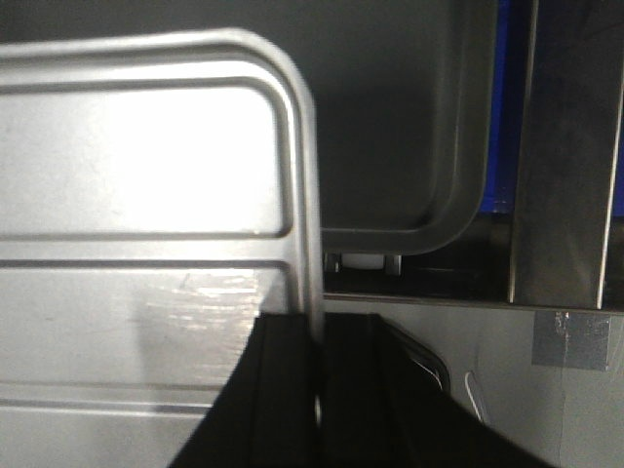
How far would I have to move to get from the spot at pixel (427, 342) to the spot at pixel (172, 182) in a straight line?
A: 67.1 in B: 34.2 in
Answer: B
Tell me the distance from the camera to the spot at pixel (60, 189).
A: 5.0 in B: 2.5 in
Answer: A
Find the difference in distance from the camera, the spot at pixel (460, 226) versus the spot at pixel (299, 406).
A: 6.2 in B: 11.1 in
Answer: A
I want the depth gap: how far behind the spot at pixel (172, 182) is the spot at pixel (427, 342)?
A: 4.0 in B: 15.7 in C: 7.9 in D: 31.2 in
Answer: D
Let me check the distance from the spot at pixel (94, 123) to the spot at pixel (460, 226).
A: 13.1 in B: 6.8 in C: 24.9 in
Answer: B
How far does the camera sit from the spot at pixel (94, 123)?
A: 9.8 in B: 4.8 in C: 3.4 in D: 6.8 in
Answer: B
How far into the scene is the spot at pixel (173, 94), counting from the camera?
A: 2.5 in B: 4.6 in
Answer: B
